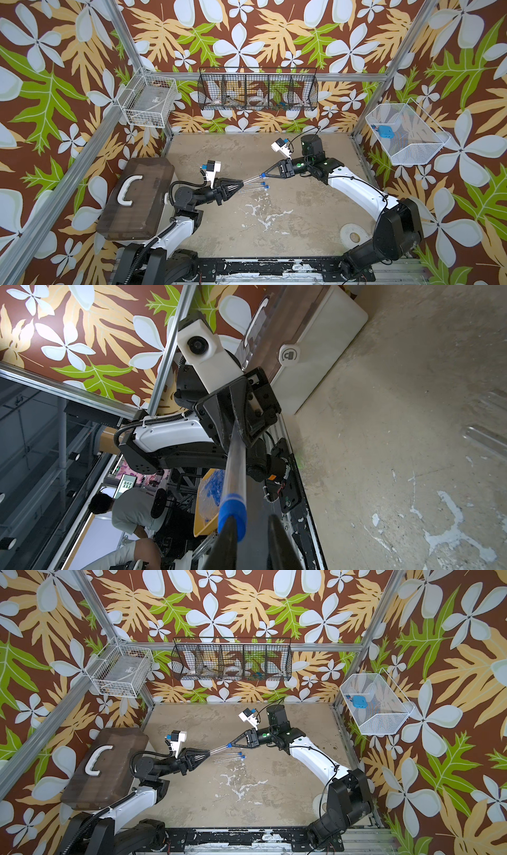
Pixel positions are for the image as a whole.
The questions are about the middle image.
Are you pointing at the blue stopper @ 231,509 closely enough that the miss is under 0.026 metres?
Yes
